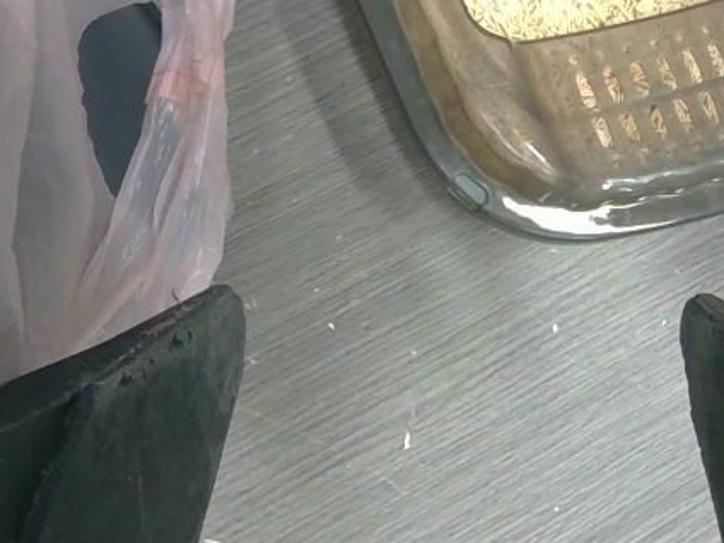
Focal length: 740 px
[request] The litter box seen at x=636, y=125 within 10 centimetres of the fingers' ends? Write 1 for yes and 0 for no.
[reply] 0
